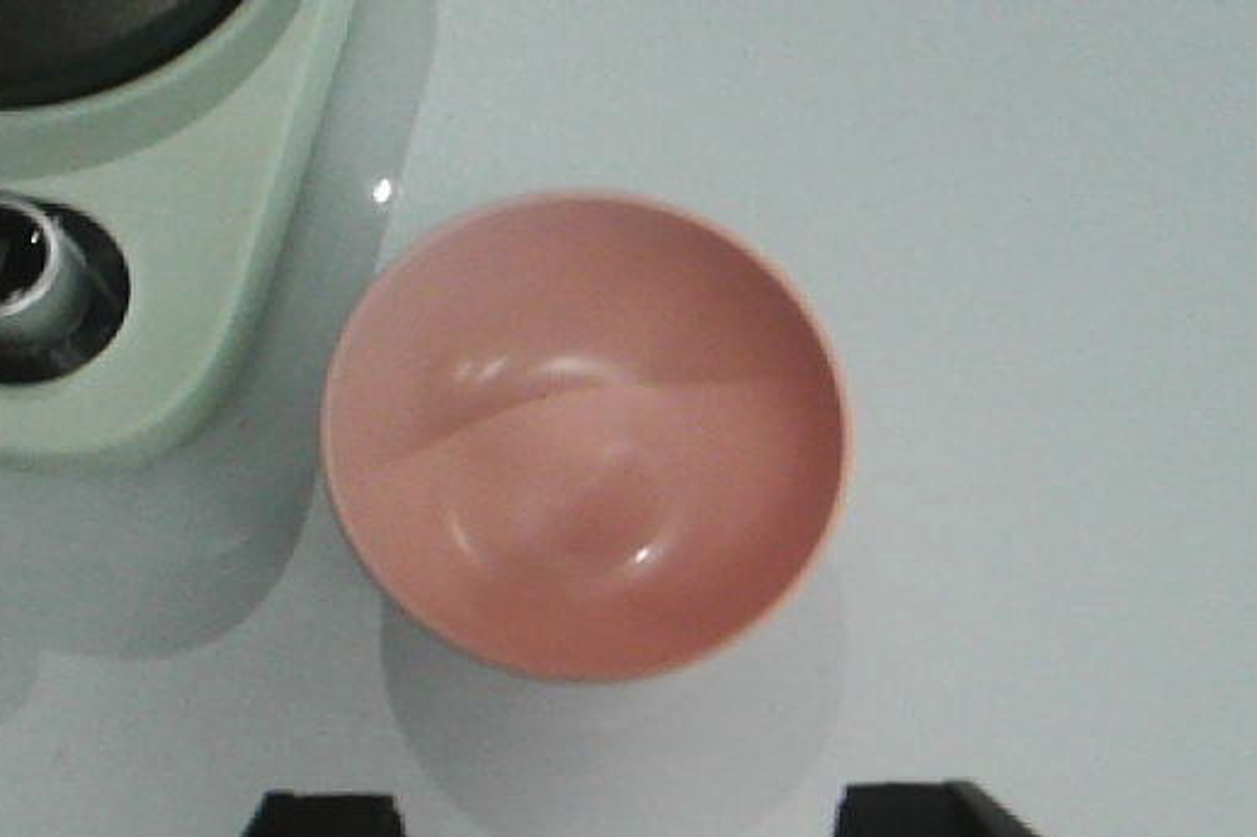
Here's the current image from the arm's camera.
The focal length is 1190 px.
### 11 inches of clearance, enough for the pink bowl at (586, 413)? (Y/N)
Y.

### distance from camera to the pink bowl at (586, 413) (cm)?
~35.5 centimetres.

